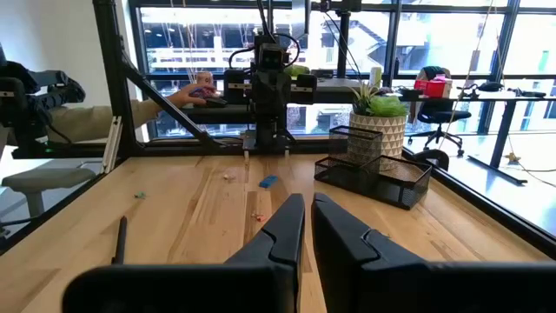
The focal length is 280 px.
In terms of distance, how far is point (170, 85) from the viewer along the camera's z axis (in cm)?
358.2

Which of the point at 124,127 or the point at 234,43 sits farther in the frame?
the point at 234,43

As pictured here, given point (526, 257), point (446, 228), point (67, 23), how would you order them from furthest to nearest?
point (67, 23) > point (446, 228) > point (526, 257)

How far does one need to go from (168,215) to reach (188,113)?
2.075ft

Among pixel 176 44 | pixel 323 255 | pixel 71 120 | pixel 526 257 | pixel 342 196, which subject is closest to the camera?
pixel 323 255

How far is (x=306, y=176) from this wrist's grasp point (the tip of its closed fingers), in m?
0.521

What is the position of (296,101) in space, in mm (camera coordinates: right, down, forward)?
(28, -121, 614)

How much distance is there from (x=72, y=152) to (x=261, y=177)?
51.3 centimetres

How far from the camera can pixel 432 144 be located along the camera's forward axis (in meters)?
3.572

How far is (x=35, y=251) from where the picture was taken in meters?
0.374

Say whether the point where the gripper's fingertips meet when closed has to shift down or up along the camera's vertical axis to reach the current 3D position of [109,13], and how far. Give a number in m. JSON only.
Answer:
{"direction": "up", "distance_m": 0.339}

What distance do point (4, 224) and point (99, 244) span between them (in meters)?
0.178

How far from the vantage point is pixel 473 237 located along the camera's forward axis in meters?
0.414

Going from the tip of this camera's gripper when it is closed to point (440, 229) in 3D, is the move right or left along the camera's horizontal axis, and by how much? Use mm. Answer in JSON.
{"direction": "right", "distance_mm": 230}

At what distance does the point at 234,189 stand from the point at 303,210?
0.479 meters

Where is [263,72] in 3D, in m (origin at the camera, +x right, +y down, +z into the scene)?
(-0.042, -0.174, 0.583)

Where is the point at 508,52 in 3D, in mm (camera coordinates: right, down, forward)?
(2921, -1362, 3661)

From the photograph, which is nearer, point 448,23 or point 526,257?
point 526,257

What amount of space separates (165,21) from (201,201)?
353.5 cm

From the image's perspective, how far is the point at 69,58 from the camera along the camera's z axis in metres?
2.614

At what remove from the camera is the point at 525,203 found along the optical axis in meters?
2.212

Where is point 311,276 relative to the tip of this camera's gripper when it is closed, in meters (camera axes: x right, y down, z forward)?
(0.022, 0.124, 0.231)

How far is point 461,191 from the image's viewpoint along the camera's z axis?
0.537m

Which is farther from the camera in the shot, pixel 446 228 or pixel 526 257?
pixel 446 228

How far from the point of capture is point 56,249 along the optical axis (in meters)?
0.380

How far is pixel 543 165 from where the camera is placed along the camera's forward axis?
9.621 ft

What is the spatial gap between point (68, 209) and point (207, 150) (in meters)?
0.335
